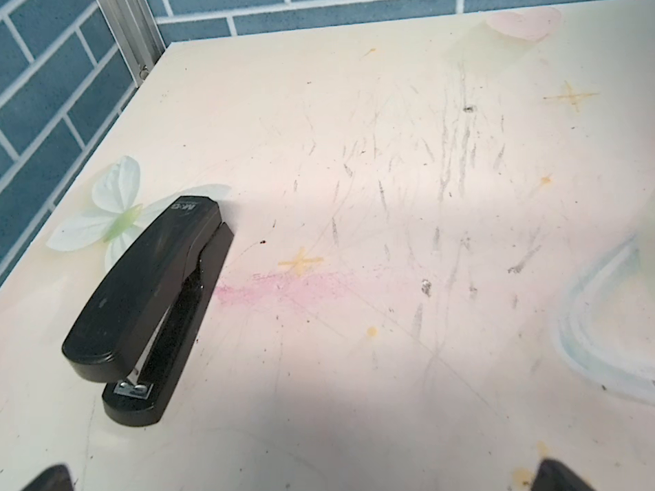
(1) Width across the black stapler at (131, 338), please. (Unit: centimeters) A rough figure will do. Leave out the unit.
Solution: 5
